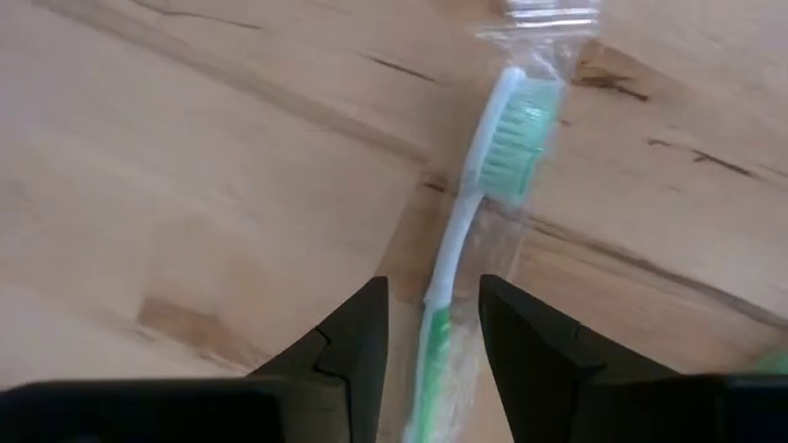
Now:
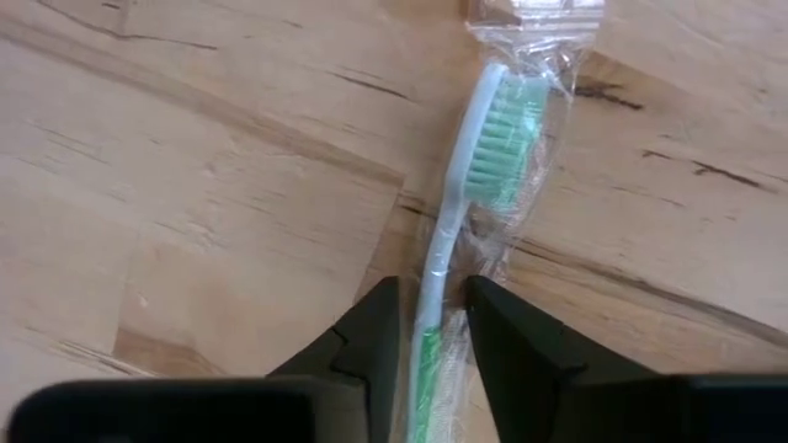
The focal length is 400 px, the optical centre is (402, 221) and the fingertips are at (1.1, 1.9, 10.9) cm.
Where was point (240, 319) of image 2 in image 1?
[265, 290]
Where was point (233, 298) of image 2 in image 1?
[259, 270]
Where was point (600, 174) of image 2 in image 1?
[608, 158]
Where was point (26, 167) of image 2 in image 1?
[68, 137]
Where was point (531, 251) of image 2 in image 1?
[541, 229]
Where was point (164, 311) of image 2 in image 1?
[191, 283]
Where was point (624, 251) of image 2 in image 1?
[629, 232]
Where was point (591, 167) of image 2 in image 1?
[600, 153]
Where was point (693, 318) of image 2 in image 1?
[690, 297]
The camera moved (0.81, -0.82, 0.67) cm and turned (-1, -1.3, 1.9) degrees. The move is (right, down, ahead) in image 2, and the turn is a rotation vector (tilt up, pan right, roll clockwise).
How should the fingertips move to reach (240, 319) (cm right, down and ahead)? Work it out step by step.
In image 1: (265, 290)
Lens distortion: small
With the camera's turn undone = (265, 290) rotated by (1, 1.3, -1.9) degrees = (278, 287)
Parallax in x = 278 − 240 = 38 px
Pixels from centre = 278 − 402 = -124 px
Depth = (focal length × move right − pixels from centre × move ahead) / parallax = (400 × 0.81 − (-124) × 0.67) / 38 = (324 − (-83.08)) / 38 = 407.08 / 38 = 10.7 cm
Right of the camera = (x − centre x) × depth / focal length = (240 − 402) × 10.7 / 400 = -4.3 cm
Down from the camera = (y − centre y) × depth / focal length = (319 − 221) × 10.7 / 400 = 2.6 cm
Offset = (right, down, depth) − fingertips = (-4.3, 2.6, 10.7) − (1.1, 1.9, 10.9) = (-5.4, 0.7, -0.2) cm
Would closing now pinch that exact spot? no
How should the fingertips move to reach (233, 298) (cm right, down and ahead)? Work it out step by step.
In image 1: (259, 270)
Lens distortion: small
With the camera's turn undone = (259, 270) rotated by (1, 1.3, -1.9) degrees = (271, 267)
Parallax in x = 271 − 233 = 38 px
Pixels from centre = 271 − 402 = -131 px
Depth = (focal length × move right − pixels from centre × move ahead) / parallax = (400 × 0.81 − (-131) × 0.67) / 38 = (324 − (-87.77)) / 38 = 411.77 / 38 = 10.8 cm
Right of the camera = (x − centre x) × depth / focal length = (233 − 402) × 10.8 / 400 = -4.6 cm
Down from the camera = (y − centre y) × depth / focal length = (298 − 221) × 10.8 / 400 = 2.1 cm
Offset = (right, down, depth) − fingertips = (-4.6, 2.1, 10.8) − (1.1, 1.9, 10.9) = (-5.7, 0.2, -0.1) cm
Would closing now pinch that exact spot? no
